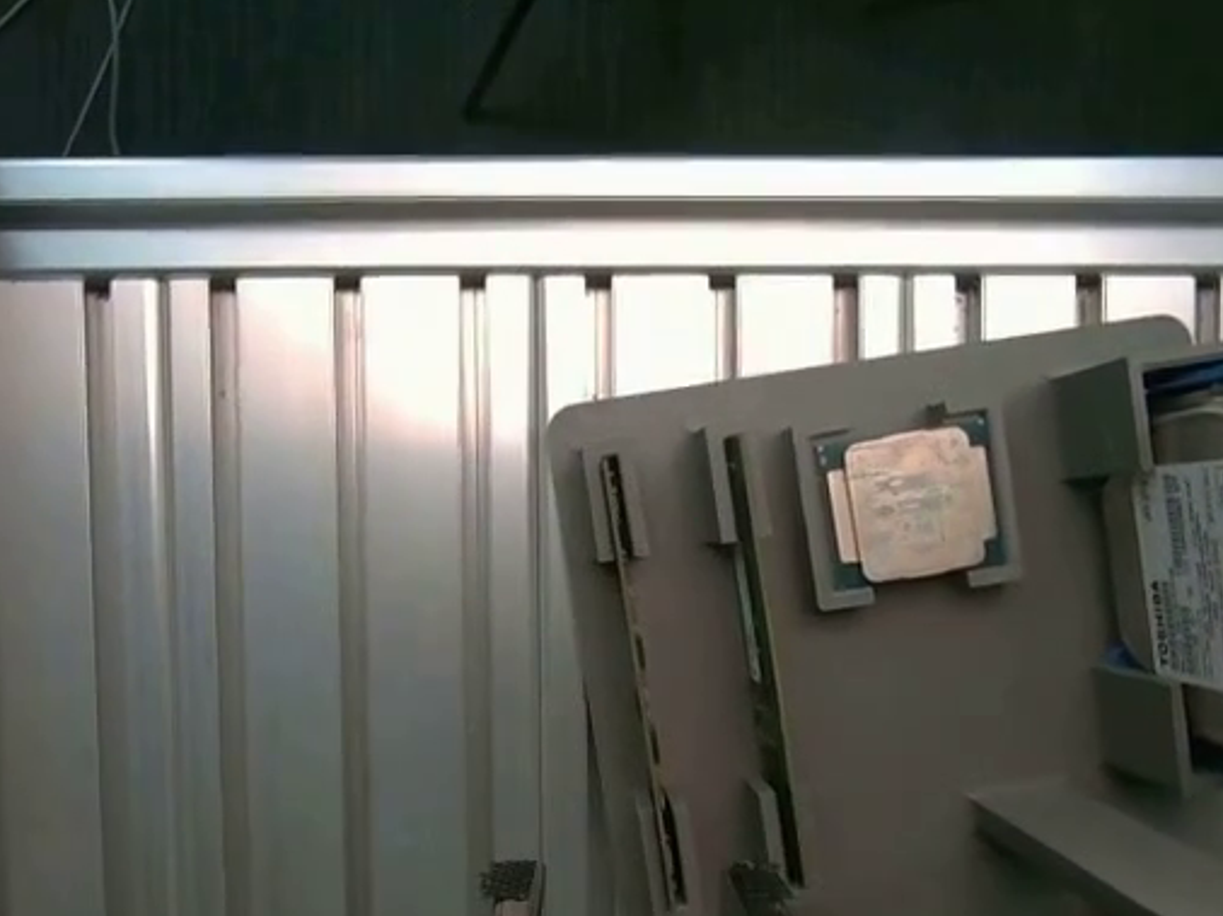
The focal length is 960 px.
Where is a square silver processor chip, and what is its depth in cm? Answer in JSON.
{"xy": [919, 487], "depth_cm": 28.6}
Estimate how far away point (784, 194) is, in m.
0.30
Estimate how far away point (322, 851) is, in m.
0.30
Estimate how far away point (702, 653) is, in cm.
30.0
